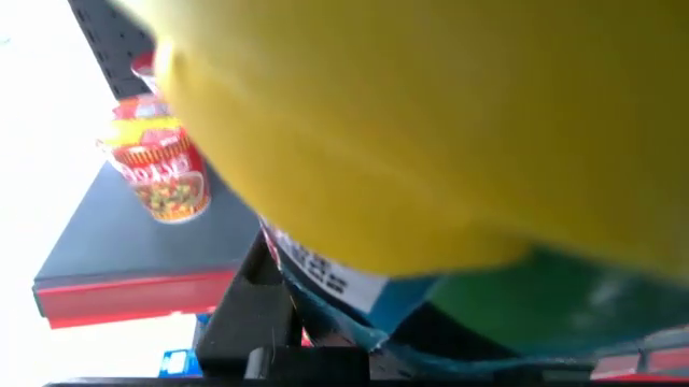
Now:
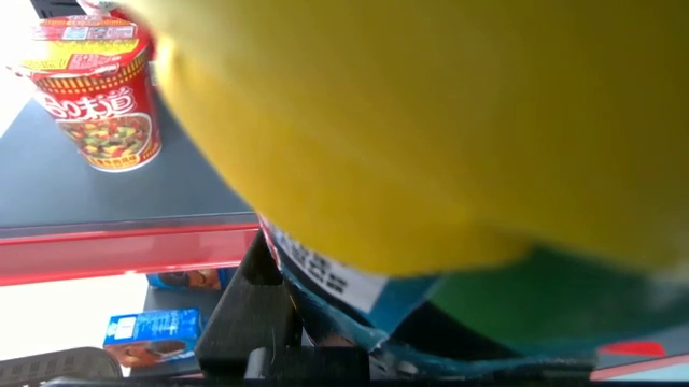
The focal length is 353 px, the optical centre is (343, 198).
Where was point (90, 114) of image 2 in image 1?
[156, 177]
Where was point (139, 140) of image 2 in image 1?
[192, 195]
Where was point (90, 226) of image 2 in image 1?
[153, 272]
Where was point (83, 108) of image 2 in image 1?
[150, 172]
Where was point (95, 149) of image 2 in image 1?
[157, 205]
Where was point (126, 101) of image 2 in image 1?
[184, 164]
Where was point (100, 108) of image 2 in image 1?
[163, 171]
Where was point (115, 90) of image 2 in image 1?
[176, 157]
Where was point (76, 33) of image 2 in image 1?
[146, 110]
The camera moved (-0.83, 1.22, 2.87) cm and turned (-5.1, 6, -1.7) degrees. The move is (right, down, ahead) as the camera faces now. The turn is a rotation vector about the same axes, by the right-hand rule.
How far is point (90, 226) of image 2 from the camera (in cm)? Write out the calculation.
Match in image 1: (153, 272)
Lens distortion: small
Corrected for the turn = (153, 272) rotated by (5.1, -6, 1.7) degrees = (104, 237)
Shift in x = 104 - 90 = 14 px
Pixels from centre = 104 - 343 = -239 px
Depth = (focal length * move right - pixels from centre * move ahead) / shift = (353 * (-0.83) - (-239) * 2.87) / 14 = (-292.99 - (-685.93)) / 14 = 392.94 / 14 = 28.1 cm
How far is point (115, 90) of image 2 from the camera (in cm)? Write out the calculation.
Match in image 1: (176, 157)
Lens distortion: small
Corrected for the turn = (176, 157) rotated by (5.1, -6, 1.7) degrees = (127, 115)
Shift in y = 115 - 90 = 25 px
Pixels from centre = 115 - 198 = -83 px
Depth = (focal length * move down - pixels from centre * move ahead) / shift = (353 * 1.22 - (-83) * 2.87) / 25 = (430.66 - (-238.21)) / 25 = 668.87 / 25 = 26.8 cm
